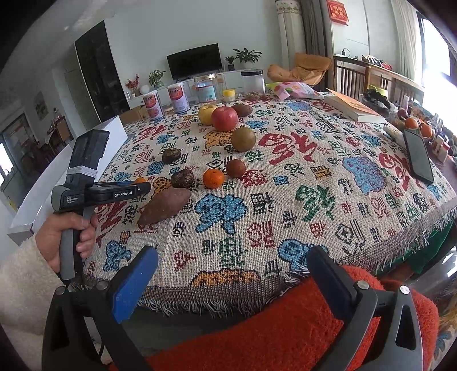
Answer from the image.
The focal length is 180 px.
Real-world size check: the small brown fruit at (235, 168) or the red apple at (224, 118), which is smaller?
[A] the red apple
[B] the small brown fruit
B
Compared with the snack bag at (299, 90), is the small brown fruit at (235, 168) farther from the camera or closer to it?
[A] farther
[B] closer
B
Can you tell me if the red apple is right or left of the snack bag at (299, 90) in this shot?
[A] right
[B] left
B
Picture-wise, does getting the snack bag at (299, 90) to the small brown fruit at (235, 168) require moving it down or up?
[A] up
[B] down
B
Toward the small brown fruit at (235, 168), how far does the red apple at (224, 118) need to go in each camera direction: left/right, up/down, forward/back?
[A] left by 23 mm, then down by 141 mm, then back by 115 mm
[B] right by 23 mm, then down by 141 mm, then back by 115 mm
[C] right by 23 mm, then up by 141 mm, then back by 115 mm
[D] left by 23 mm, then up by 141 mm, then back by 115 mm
B
